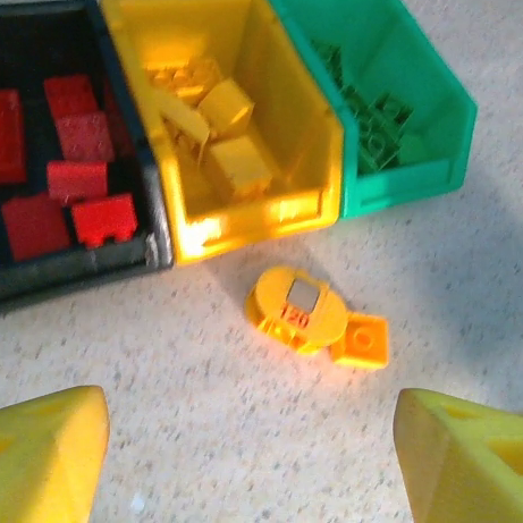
Input: Camera view: the green bin near <404, 108> left or right of the gripper?
Output: right
Input: how far the yellow rectangular plastic bin near <264, 183> from gripper fingers
(in cm) A rough figure will do.
Output: 24
Input: Give the depth of the green bin near <404, 108> relative to the camera. (in cm) A rough figure will do.
Output: 36
